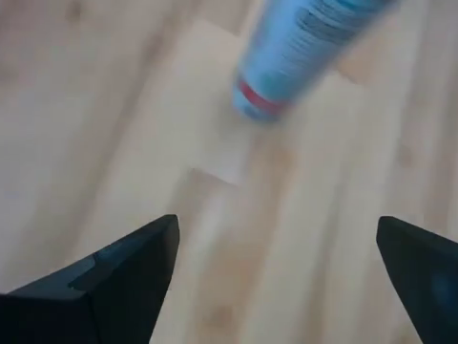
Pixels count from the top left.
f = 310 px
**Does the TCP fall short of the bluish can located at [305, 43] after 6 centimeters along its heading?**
yes

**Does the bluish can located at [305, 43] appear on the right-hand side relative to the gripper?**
yes

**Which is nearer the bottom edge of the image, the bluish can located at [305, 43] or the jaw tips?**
the jaw tips

